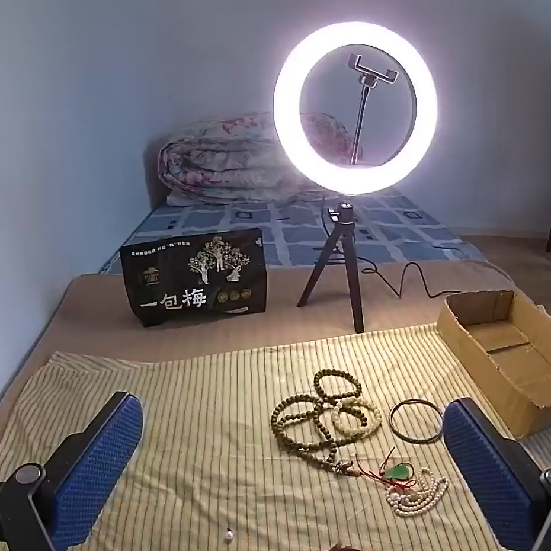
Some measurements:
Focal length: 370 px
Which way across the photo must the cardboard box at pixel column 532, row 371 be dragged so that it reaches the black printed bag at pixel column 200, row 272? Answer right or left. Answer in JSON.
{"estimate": "left"}

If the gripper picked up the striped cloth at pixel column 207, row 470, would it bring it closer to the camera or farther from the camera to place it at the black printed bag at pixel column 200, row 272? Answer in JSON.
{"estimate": "farther"}

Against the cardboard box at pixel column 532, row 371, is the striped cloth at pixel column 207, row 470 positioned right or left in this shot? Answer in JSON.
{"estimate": "left"}

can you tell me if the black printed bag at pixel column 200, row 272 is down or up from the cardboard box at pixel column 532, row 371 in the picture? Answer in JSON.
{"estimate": "up"}

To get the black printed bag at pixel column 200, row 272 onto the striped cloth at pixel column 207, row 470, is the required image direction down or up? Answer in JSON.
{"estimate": "down"}

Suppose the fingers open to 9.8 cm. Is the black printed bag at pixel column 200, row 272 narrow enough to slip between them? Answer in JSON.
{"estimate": false}

